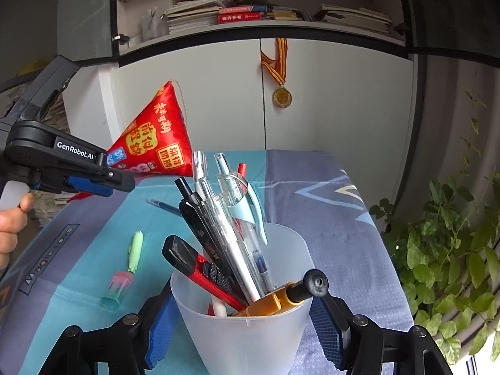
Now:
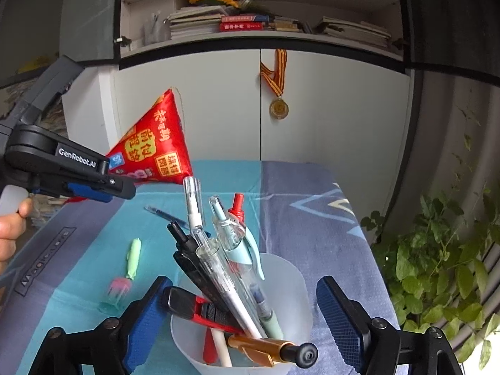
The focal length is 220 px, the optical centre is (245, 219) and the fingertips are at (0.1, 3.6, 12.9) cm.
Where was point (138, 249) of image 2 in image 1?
[140, 242]
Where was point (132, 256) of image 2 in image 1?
[134, 250]
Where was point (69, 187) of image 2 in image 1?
[69, 181]
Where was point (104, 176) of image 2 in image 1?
[101, 168]
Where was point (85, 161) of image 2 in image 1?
[83, 154]
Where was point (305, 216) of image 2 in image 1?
[311, 203]
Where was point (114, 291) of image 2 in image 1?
[115, 285]
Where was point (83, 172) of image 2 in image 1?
[81, 164]
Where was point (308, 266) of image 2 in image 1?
[315, 254]
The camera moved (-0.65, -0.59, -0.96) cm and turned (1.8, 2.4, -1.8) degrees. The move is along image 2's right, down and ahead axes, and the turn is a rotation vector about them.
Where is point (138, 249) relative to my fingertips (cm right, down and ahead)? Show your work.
Match in image 1: (140, 242)
Lens distortion: too large to triangulate
Depth ≈ 25.6 cm
Right of the camera ≈ -13.6 cm
Down from the camera ≈ 3.9 cm
Offset = (right, down, depth) − fingertips = (-13.6, 3.9, 25.6) − (0.1, 3.6, 12.9) = (-13.7, 0.3, 12.7) cm
Between the fingers? no
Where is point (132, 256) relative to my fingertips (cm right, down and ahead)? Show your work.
Match in image 1: (134, 250)
Lens distortion: significant, but it mostly cancels in the depth
With the camera's turn undone = (134, 250) rotated by (-1.8, -2.4, 1.8) degrees = (121, 254)
Shift in x = 121 − 132 = -11 px
Pixels from centre = 121 − 245 = -124 px
Depth = (focal length × move right − pixels from centre × move ahead) / shift = (220 × (-0.65) − (-124) × (-0.96)) / (-11) = (-143 − 119.04) / (-11) = -262.04 / (-11) = 23.8 cm
Right of the camera ≈ -13.6 cm
Down from the camera ≈ 4.5 cm
Offset = (right, down, depth) − fingertips = (-13.6, 4.5, 23.8) − (0.1, 3.6, 12.9) = (-13.7, 0.9, 10.9) cm
Between the fingers? no
